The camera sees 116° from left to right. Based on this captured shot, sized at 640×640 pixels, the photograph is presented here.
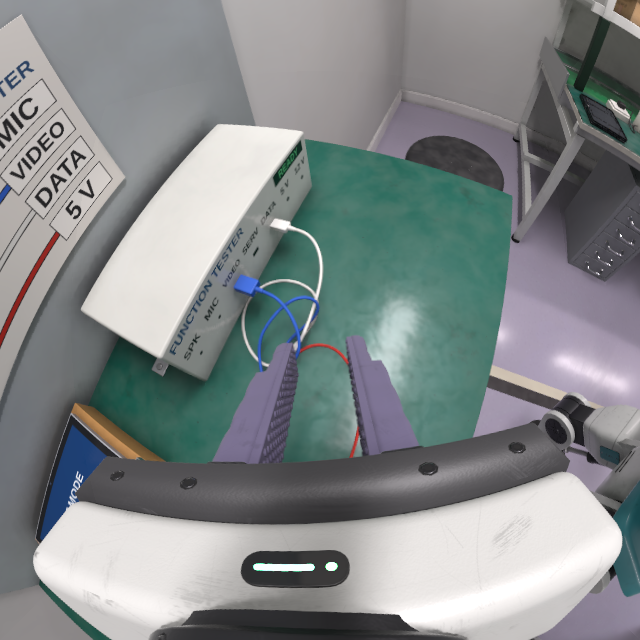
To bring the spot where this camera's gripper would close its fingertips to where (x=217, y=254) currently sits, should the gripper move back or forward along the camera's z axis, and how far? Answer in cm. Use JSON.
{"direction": "forward", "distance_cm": 12.3}

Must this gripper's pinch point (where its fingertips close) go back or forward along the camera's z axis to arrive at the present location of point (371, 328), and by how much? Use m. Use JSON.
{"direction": "forward", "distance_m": 0.201}

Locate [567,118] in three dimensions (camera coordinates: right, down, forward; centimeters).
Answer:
(100.1, -81.5, 81.6)

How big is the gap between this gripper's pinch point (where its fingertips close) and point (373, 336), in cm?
20.8

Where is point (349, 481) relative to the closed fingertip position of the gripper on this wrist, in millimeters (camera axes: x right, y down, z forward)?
(6, 13, -142)

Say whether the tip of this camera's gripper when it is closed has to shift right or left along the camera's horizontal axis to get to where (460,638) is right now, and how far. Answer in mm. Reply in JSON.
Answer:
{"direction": "right", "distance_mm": 21}

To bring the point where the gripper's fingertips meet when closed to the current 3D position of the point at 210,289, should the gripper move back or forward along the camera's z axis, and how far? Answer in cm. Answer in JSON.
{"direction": "forward", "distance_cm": 13.2}

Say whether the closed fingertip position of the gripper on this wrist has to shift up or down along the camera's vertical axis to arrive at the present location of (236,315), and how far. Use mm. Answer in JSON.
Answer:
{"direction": "up", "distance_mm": 30}

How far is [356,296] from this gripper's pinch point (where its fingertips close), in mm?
232

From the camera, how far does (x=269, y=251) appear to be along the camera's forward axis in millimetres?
449

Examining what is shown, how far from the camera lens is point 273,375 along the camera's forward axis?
0.155 metres

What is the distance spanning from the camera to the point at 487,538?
4.2cm

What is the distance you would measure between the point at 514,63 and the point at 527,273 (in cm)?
136.4

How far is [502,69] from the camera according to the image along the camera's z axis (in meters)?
1.304

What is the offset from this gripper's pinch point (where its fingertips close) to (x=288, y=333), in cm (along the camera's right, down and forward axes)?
(-4.3, -0.6, 20.9)

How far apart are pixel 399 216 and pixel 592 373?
1343 mm

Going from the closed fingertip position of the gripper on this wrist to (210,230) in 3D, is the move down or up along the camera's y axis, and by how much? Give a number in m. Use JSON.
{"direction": "up", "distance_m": 0.128}

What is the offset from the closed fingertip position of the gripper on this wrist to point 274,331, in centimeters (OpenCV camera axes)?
(-6.2, -0.9, 21.1)

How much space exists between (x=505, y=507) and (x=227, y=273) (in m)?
0.359

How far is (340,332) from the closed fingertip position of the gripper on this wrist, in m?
0.205
